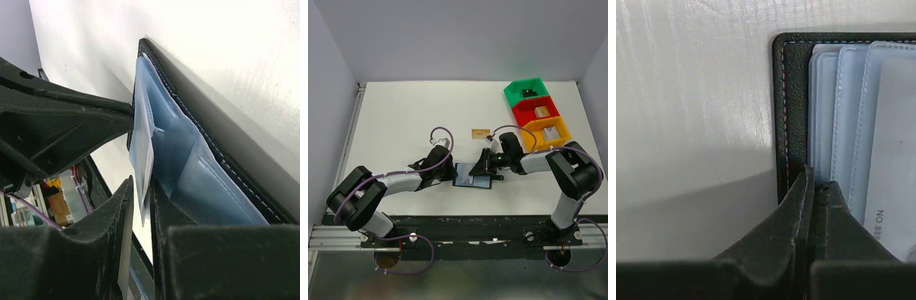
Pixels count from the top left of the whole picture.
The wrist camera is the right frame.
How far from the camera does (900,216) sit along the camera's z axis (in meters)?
0.152

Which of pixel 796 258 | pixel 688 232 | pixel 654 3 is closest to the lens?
pixel 796 258

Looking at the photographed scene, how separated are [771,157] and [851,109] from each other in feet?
0.110

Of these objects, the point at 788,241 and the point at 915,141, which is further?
the point at 915,141

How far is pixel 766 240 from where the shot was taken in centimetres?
8.9

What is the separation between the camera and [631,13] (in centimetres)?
12.4

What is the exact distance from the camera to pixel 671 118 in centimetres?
13.5

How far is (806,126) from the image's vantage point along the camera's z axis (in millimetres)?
147

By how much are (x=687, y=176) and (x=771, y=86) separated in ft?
0.134

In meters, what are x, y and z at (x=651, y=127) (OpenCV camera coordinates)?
(-0.035, -0.007, 0.134)

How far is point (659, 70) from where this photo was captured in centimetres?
13.0

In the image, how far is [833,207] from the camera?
0.107 meters

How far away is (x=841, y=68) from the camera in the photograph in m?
0.137

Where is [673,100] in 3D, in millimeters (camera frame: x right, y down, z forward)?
(-28, -15, 134)

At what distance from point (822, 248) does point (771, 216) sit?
2.4cm

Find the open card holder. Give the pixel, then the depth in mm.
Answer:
(790, 92), 142 mm

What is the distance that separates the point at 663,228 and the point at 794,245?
70 mm

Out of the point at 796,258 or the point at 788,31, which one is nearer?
the point at 796,258
